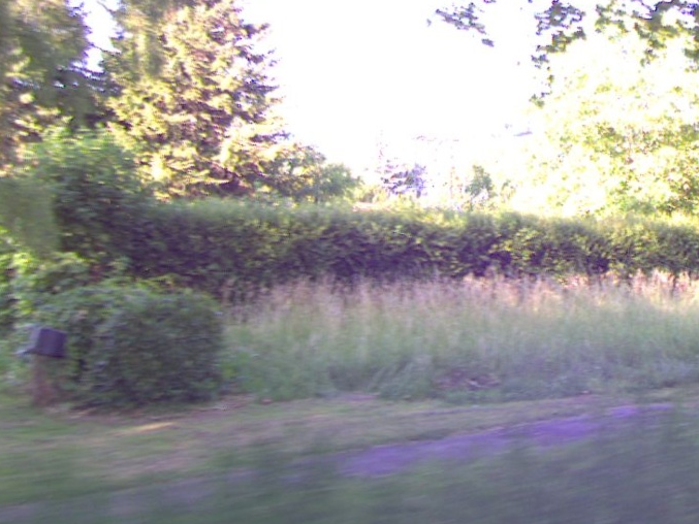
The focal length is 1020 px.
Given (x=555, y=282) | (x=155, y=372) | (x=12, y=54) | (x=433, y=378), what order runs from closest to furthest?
(x=12, y=54) → (x=155, y=372) → (x=433, y=378) → (x=555, y=282)

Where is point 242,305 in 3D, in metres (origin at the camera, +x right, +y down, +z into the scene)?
(-1.90, 0.77, 19.16)

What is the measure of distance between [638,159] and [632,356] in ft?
54.3

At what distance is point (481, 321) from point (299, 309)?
320 cm

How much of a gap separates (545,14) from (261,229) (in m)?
8.66

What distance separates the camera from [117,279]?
20857 millimetres

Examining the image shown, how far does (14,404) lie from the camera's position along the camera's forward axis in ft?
50.5

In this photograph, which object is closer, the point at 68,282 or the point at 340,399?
the point at 340,399

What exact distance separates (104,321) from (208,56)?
86.3 feet

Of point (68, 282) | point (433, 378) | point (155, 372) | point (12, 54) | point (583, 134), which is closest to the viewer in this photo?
point (12, 54)

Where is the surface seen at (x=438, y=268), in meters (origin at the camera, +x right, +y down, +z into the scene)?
(1.83, 0.14, 20.66)

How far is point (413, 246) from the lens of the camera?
23.9 meters

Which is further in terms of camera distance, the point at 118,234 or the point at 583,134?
the point at 583,134

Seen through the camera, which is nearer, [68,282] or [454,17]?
[454,17]

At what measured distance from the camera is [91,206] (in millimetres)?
20413

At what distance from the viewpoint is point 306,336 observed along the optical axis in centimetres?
1738

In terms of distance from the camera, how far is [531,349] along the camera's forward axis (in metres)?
17.3

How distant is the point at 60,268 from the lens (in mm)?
20804

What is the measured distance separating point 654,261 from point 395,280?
8.78 meters

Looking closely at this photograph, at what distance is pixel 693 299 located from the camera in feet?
70.3

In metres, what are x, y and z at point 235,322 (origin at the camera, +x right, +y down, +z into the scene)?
(-2.04, 1.07, 19.34)

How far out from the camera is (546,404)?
1447cm

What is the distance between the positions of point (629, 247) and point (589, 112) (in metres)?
6.43
